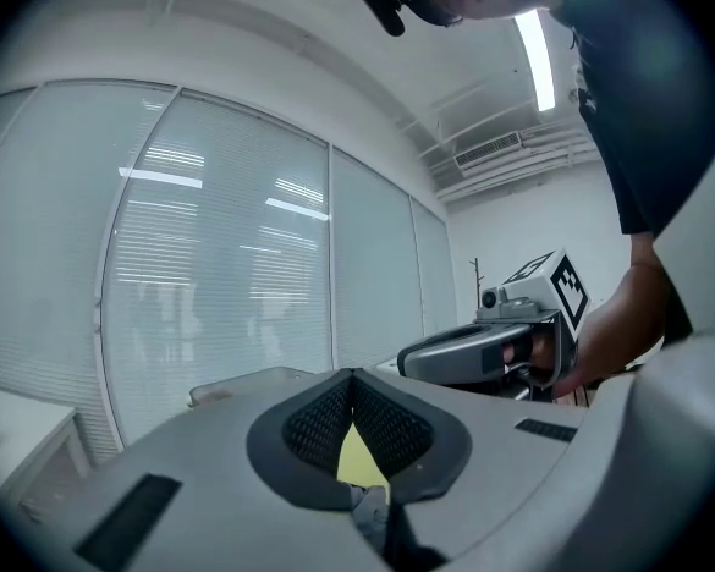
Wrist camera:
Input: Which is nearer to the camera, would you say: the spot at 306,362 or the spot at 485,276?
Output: spot at 306,362
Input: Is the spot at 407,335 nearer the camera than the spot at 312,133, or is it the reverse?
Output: spot at 312,133
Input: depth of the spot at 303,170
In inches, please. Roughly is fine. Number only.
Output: 40
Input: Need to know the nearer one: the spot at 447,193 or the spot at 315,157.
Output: spot at 315,157
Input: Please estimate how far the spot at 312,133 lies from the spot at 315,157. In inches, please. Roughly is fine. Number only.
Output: 7
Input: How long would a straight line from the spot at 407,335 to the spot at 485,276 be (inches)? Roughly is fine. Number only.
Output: 61
